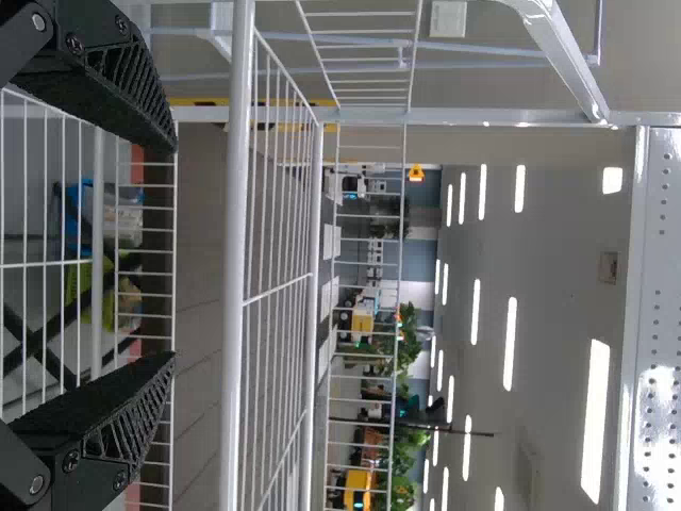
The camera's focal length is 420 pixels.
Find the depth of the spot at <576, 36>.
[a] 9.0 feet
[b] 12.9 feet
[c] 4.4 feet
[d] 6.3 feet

[c]

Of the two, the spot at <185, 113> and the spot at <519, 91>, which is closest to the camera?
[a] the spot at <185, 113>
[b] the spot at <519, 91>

[a]

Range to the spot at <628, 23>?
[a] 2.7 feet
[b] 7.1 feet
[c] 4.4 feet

[c]

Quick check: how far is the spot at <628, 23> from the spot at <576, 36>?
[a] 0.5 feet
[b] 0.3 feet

[a]

